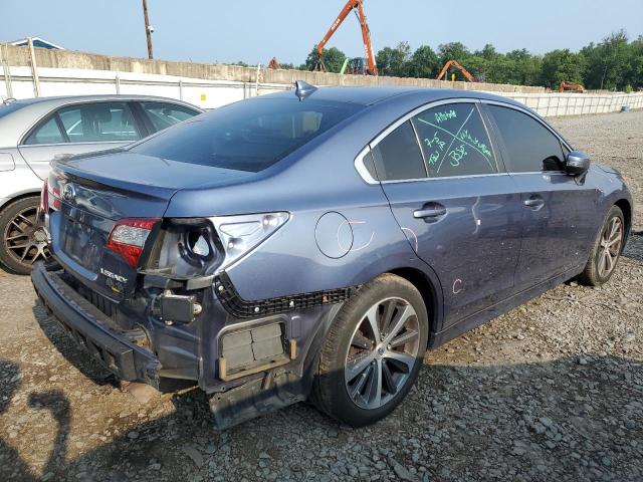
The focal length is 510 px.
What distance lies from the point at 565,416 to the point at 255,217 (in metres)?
2.03

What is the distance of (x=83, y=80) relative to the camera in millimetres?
12555

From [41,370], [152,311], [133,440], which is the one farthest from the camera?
[41,370]

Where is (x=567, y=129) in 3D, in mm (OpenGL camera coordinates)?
(12200, 5564, -25500)

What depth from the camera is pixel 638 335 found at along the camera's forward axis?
3.74 m

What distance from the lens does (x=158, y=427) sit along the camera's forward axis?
255 cm

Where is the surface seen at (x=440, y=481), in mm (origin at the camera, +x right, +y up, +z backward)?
(529, -1070, -2283)

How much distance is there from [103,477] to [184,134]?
184 centimetres

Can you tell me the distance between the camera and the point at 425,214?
102 inches

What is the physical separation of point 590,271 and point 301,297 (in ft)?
10.9

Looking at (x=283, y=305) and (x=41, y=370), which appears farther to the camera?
(x=41, y=370)

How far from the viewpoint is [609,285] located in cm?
471

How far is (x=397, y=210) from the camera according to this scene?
2.47 m

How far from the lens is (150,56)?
27188 millimetres

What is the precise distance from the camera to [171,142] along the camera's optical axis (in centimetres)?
291

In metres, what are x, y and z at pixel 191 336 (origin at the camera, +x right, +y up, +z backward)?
(-0.51, -0.37, -1.99)

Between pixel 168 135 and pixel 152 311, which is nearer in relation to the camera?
pixel 152 311

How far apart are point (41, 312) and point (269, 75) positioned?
17922 millimetres

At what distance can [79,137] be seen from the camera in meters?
5.00

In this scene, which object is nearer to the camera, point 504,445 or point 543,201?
point 504,445

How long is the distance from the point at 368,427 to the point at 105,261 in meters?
1.51

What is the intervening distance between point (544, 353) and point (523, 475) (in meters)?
1.27

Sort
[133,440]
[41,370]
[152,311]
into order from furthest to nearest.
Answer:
1. [41,370]
2. [133,440]
3. [152,311]
